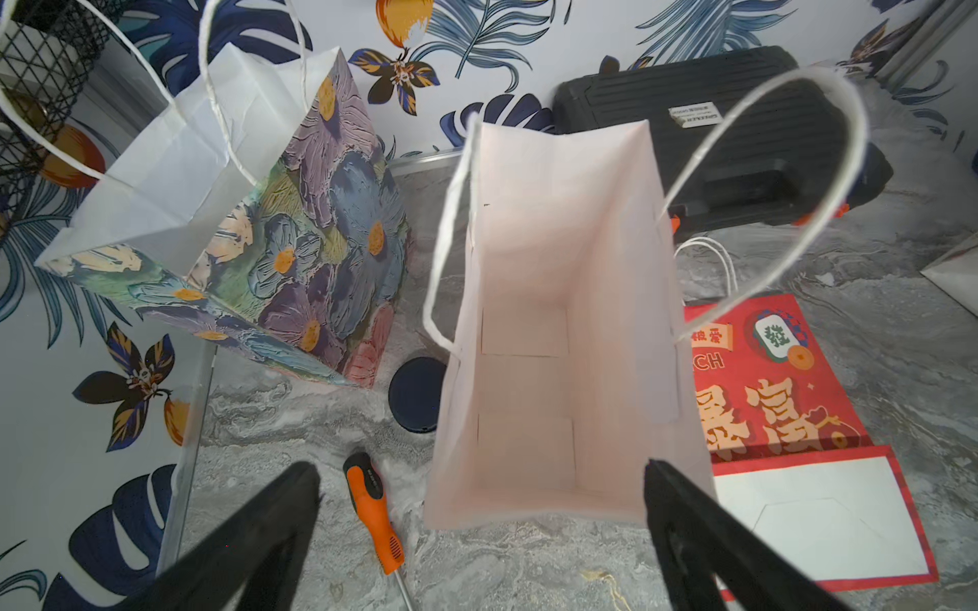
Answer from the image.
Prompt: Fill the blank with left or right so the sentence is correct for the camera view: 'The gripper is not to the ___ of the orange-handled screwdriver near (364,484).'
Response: Left

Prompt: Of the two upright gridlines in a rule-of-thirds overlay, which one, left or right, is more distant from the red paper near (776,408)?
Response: Left

